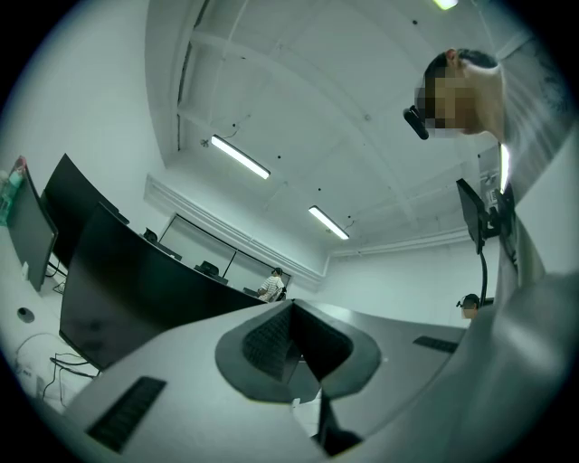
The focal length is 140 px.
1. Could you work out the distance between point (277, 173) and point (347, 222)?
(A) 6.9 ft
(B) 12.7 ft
(A)
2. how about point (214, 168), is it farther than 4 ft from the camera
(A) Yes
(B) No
(A)
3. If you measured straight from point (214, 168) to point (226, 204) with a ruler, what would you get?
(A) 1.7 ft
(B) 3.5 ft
(B)
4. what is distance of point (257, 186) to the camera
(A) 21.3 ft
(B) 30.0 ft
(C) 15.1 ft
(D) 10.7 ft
(D)
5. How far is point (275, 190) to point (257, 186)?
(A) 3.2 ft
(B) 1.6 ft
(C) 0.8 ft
(B)
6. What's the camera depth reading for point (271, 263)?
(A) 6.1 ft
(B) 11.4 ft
(B)
